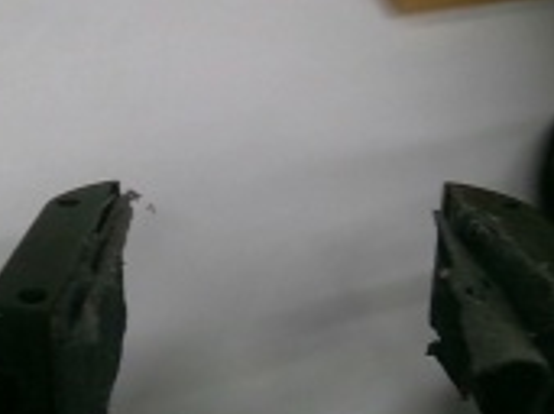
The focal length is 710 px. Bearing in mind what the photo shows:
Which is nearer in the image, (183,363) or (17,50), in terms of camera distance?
(183,363)

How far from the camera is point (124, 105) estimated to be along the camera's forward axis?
0.495ft

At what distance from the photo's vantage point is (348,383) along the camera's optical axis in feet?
0.417

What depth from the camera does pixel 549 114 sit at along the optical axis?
17.5cm

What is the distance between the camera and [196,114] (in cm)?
15.3

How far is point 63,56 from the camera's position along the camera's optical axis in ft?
0.508

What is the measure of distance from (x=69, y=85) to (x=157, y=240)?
1.69 inches

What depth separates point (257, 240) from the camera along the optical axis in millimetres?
140

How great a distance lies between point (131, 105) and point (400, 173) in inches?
2.38

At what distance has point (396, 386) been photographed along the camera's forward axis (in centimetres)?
12.9

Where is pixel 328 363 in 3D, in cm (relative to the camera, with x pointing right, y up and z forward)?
(0.9, -2.8, 12.9)

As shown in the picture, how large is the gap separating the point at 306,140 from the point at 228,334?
4.9cm

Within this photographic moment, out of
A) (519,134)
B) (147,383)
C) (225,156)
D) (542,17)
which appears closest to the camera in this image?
(147,383)

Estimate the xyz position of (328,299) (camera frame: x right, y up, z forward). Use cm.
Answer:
(1.0, -1.8, 13.6)

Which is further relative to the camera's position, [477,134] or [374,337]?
[477,134]

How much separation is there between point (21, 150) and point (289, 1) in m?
0.079

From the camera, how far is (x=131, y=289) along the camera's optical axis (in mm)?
129

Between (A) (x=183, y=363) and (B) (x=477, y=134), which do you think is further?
(B) (x=477, y=134)

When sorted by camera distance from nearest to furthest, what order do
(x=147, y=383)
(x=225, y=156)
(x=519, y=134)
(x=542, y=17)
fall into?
(x=147, y=383) → (x=225, y=156) → (x=519, y=134) → (x=542, y=17)

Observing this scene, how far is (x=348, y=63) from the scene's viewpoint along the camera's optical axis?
0.171 meters

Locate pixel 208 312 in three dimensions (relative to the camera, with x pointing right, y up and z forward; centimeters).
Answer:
(-1.3, -1.9, 12.9)

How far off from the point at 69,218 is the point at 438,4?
0.131m
